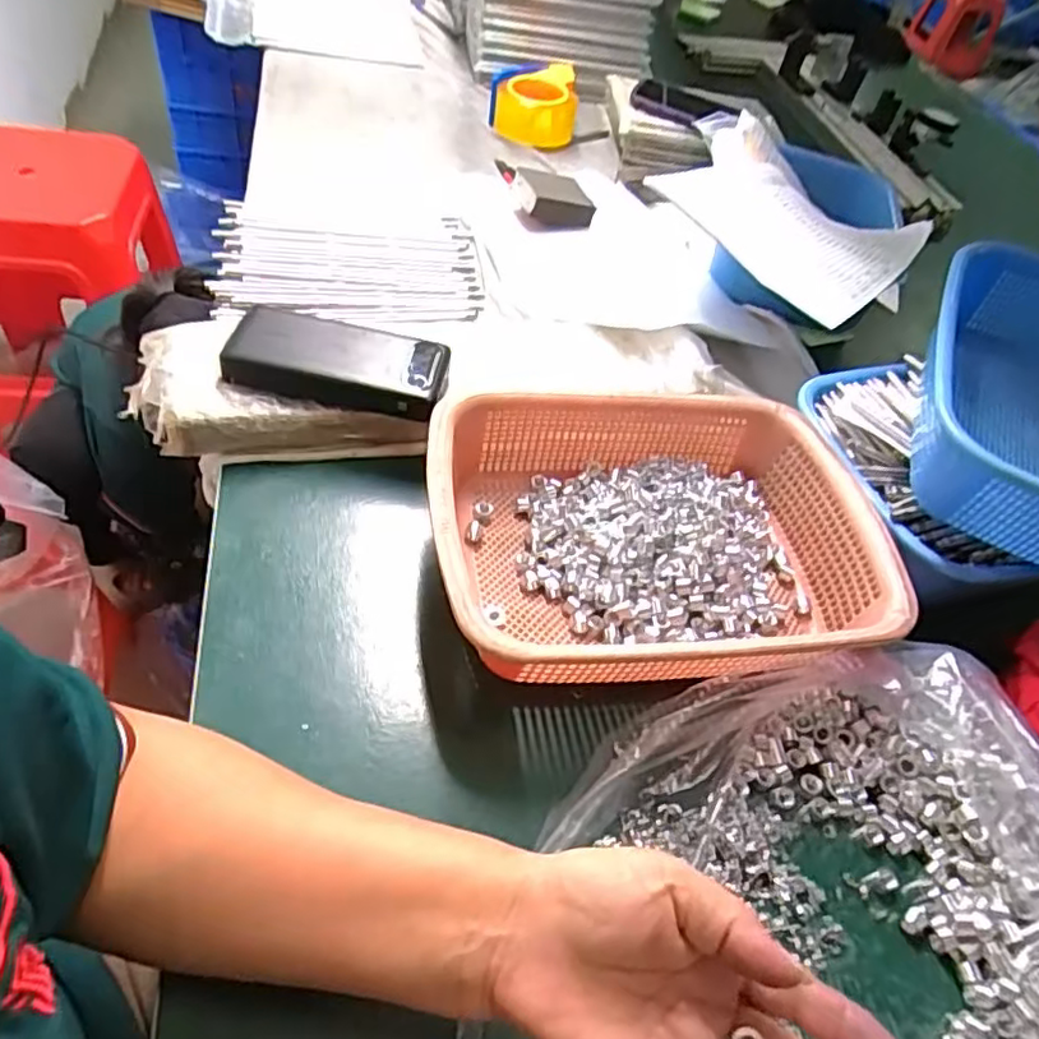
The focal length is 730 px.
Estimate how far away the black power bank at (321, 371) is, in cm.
53.8
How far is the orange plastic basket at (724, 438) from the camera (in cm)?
48.3
